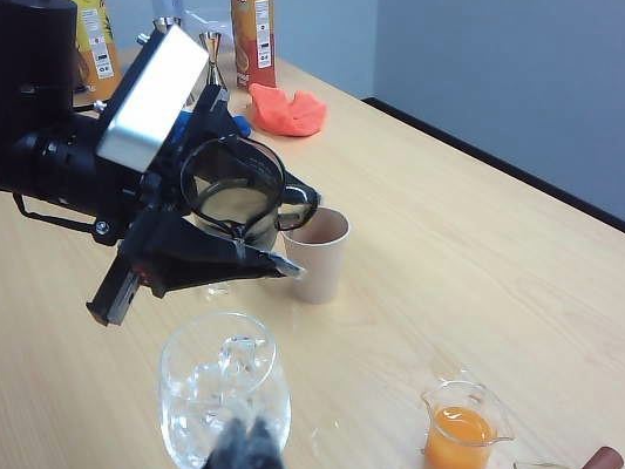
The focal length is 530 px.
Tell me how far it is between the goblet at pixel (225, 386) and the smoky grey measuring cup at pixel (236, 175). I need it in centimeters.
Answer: 12.4 cm.
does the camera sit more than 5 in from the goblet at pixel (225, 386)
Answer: Yes.
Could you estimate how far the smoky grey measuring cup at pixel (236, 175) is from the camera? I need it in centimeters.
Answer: 30.6 cm.
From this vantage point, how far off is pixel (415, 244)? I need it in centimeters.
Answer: 69.4 cm.
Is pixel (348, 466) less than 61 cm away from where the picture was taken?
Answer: Yes.
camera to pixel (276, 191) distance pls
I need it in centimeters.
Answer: 30.2 cm.
